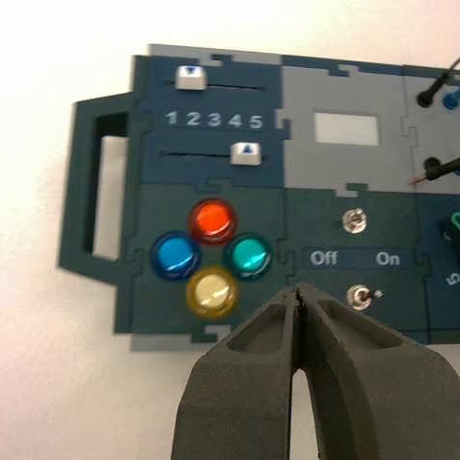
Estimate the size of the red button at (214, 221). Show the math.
Real size ≈ 3.0 cm
Endpoints: (189, 221), (236, 221)
Apparent size = 236 - 189 = 47 px
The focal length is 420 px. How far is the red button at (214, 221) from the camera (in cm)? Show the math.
Depth = focal length · real size / apparent size = 420 · 3.0 / 47 = 26.8 cm
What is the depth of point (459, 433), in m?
0.07
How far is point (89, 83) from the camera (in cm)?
37.8
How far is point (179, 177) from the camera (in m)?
0.28
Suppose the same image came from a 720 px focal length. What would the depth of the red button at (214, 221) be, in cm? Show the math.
Depth = focal length · real size / apparent size = 720 · 3.0 / 47 = 46.0 cm
